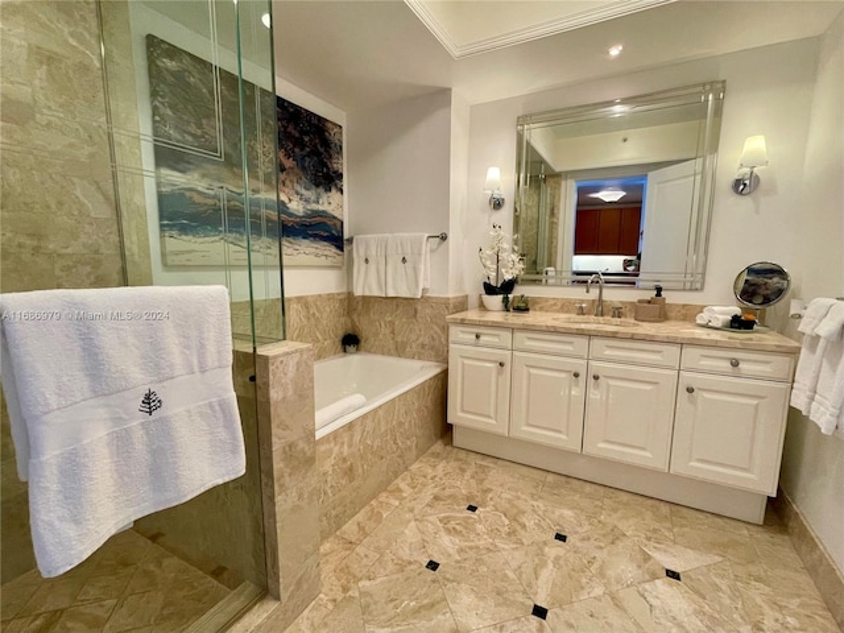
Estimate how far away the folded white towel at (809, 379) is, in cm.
133.3
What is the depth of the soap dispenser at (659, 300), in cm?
209.1
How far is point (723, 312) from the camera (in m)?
1.862
